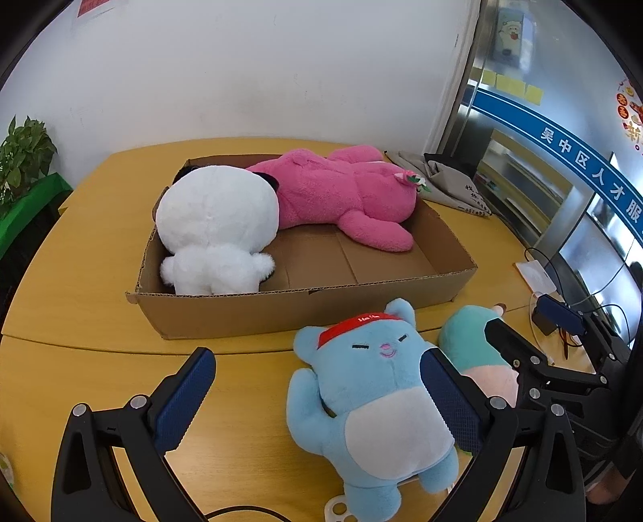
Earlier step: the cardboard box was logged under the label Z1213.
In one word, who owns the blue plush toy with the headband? Unknown
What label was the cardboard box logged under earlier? The cardboard box was logged under the label Z1213.
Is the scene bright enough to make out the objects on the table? Yes, the scene is brightly and fairly evenly lit, so the objects are easy to make out.
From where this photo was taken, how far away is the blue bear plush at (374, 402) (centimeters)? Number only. 17.0
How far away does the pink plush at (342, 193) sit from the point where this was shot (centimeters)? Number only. 37.6
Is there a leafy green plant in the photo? Yes, at the left.
